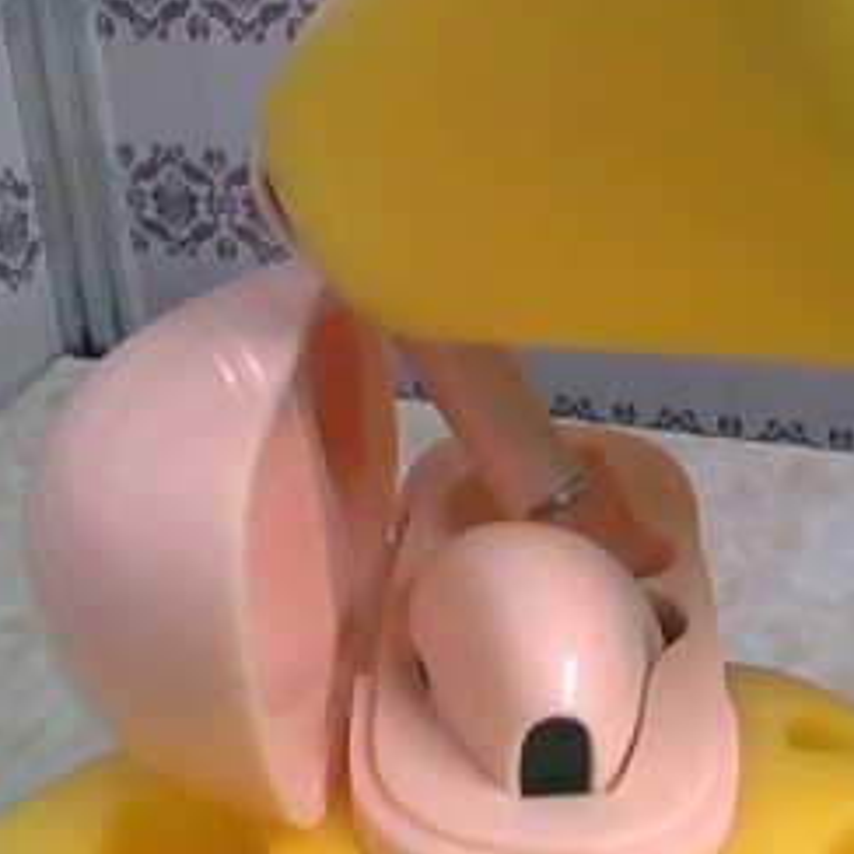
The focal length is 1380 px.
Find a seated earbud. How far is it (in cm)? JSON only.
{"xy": [537, 642], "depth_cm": 6.6}
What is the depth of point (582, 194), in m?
0.06
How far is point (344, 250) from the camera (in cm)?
7.2
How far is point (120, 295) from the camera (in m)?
0.83
